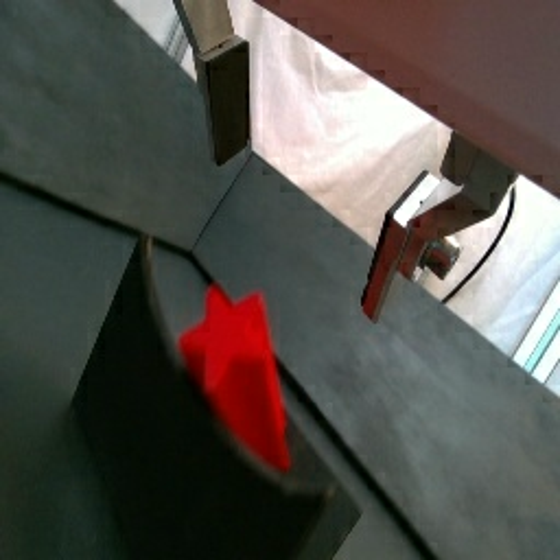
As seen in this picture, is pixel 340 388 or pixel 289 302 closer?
pixel 340 388

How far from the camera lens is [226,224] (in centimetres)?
49.5

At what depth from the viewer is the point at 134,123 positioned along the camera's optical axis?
405 millimetres

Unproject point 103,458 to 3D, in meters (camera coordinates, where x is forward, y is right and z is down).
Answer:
(0.153, -0.076, 0.059)

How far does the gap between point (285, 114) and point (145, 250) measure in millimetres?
578

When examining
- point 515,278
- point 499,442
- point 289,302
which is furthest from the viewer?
point 515,278

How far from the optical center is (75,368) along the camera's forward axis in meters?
0.190

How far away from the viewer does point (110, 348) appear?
0.160 meters

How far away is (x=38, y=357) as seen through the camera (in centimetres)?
17.8

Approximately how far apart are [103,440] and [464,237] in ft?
1.704

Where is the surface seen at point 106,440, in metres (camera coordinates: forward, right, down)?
(0.153, -0.076, 0.054)

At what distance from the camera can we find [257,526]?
109 mm

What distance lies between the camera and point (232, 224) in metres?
0.495

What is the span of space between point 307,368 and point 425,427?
122mm

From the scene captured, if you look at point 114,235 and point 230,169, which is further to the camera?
point 230,169

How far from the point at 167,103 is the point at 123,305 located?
35.4cm

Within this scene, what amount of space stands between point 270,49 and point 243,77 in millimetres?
669

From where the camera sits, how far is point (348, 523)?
0.185m

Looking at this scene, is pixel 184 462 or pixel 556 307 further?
pixel 556 307

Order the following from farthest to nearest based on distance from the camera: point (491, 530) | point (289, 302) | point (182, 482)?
point (289, 302) > point (491, 530) > point (182, 482)

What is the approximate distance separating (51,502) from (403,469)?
275 mm

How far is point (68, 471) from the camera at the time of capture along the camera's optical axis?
0.473 feet

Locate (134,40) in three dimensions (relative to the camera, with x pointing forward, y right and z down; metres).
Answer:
(0.418, -0.171, -0.224)
